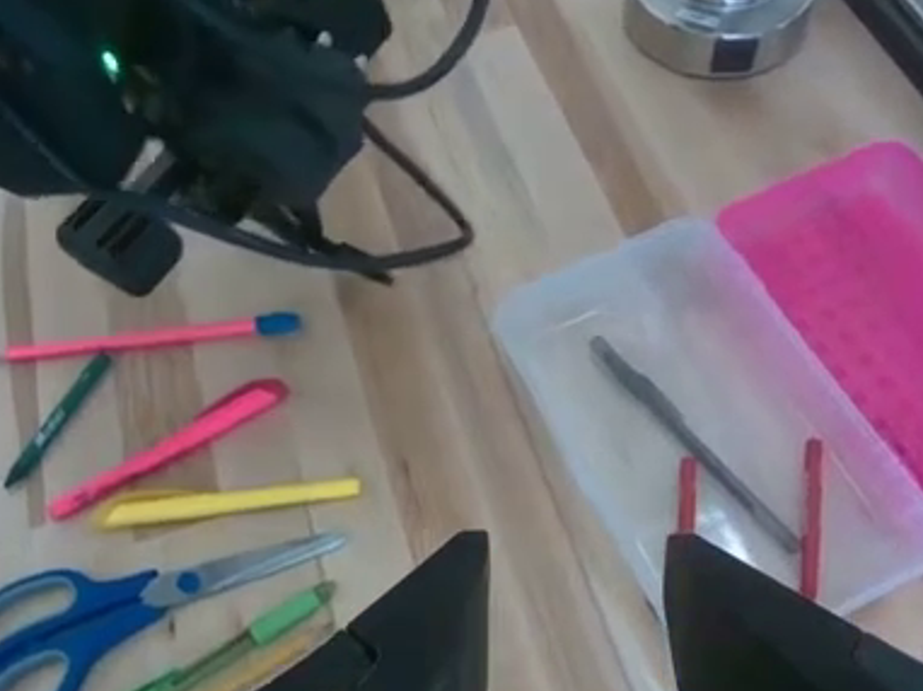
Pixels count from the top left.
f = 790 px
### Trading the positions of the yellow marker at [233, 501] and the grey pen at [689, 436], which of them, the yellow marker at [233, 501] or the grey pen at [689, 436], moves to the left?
the grey pen

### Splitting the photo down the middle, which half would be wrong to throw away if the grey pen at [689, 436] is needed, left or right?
right

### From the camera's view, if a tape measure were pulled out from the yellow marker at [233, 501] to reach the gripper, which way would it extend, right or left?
right

